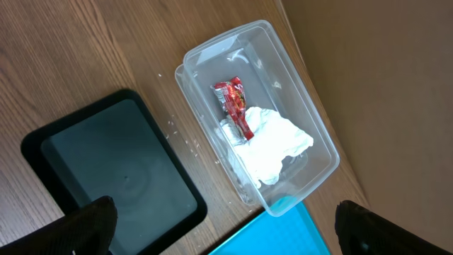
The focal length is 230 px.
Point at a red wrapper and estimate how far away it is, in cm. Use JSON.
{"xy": [228, 89], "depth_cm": 46.7}
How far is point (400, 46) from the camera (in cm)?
38.4
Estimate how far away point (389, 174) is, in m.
0.508
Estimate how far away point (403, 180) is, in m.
0.483
